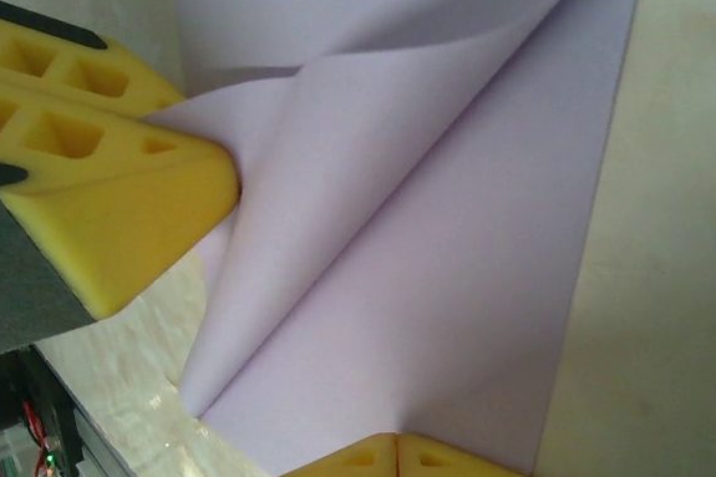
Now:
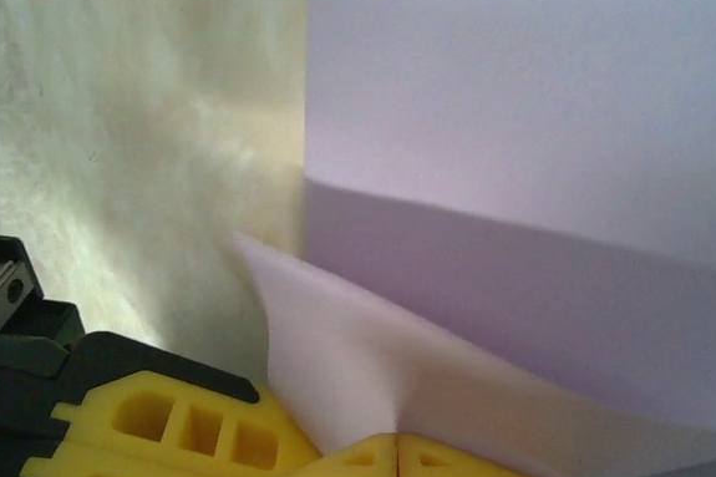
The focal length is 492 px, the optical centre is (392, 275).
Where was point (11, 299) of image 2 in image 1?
out of view
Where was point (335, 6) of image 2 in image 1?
out of view
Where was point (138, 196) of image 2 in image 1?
hidden
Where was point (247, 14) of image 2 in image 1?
out of view
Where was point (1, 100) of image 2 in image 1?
out of view
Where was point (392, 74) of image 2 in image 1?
out of view
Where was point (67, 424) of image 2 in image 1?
out of view
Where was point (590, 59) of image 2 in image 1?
out of view
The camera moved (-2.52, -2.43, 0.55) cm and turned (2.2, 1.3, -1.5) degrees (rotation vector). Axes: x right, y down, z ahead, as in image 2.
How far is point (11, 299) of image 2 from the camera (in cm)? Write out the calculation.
In image 1: out of view, so can't triangulate
Estimated depth ≈ 11.8 cm
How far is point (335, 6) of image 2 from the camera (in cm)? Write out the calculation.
In image 1: out of view, so can't triangulate
Estimated depth ≈ 8.8 cm
